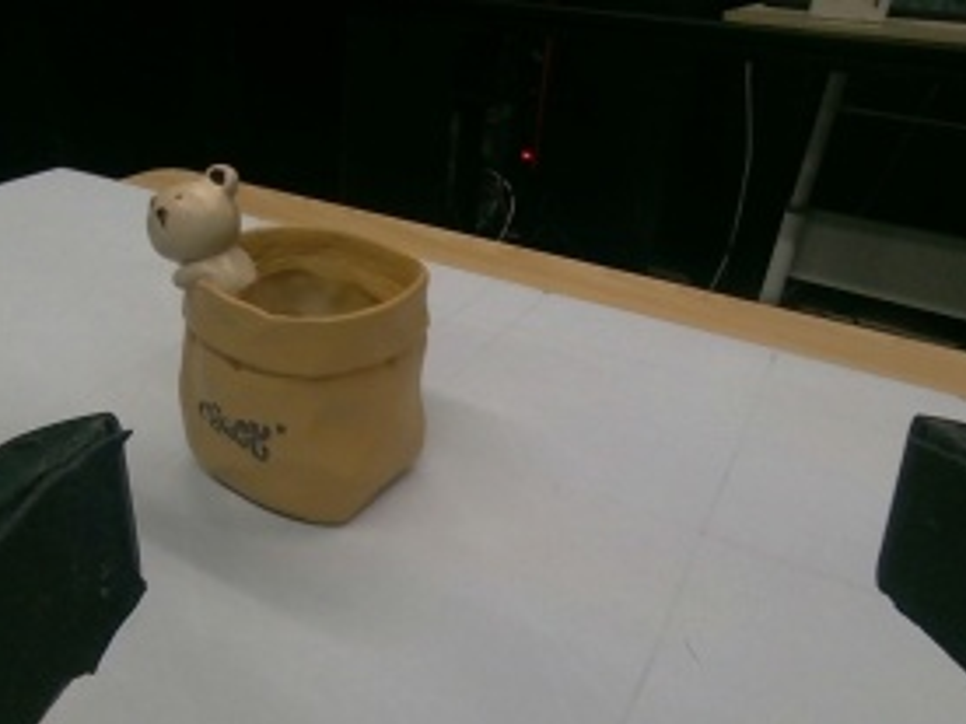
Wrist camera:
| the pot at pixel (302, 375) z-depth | 21.7cm. |
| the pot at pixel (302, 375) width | 7.5cm. |
